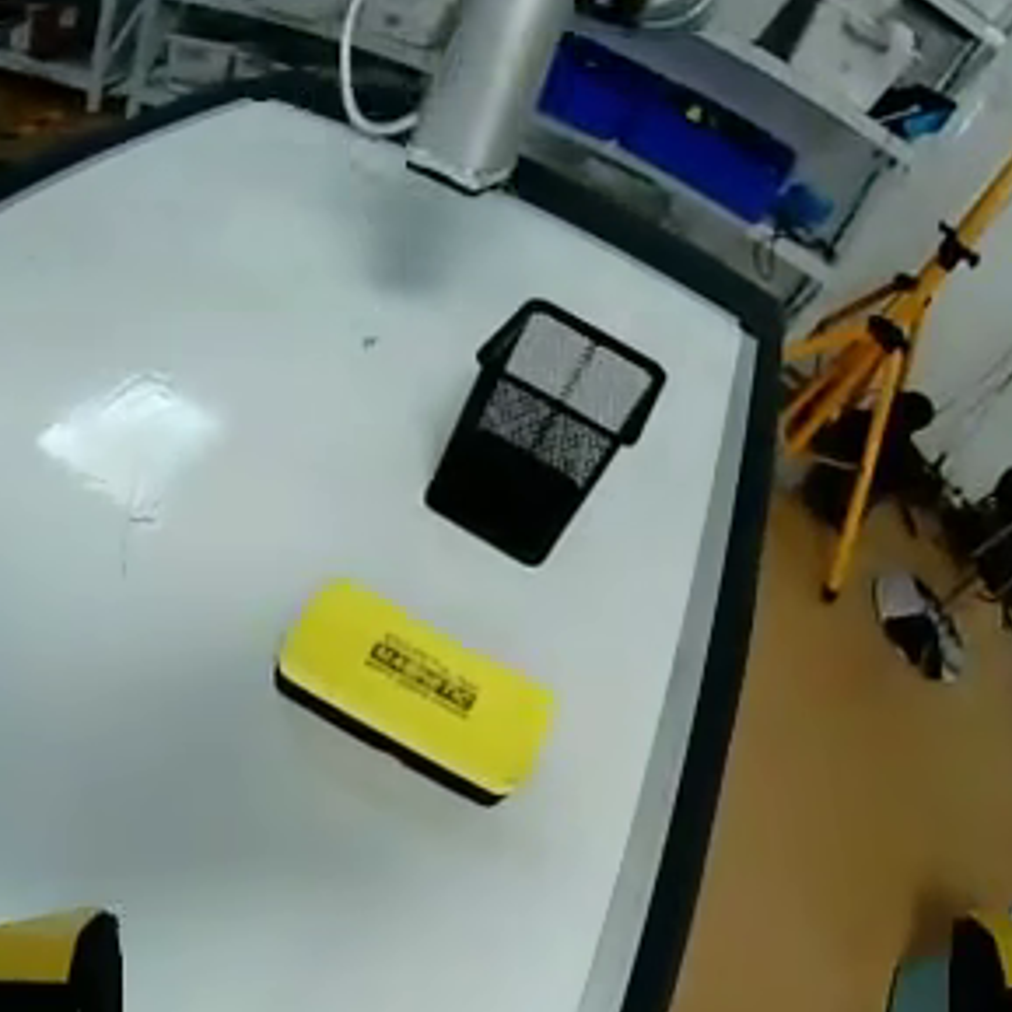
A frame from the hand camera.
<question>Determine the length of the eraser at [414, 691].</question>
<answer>about 0.110 m</answer>
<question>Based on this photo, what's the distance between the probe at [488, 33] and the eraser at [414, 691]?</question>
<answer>about 0.293 m</answer>
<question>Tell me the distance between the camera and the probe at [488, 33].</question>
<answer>about 0.258 m</answer>
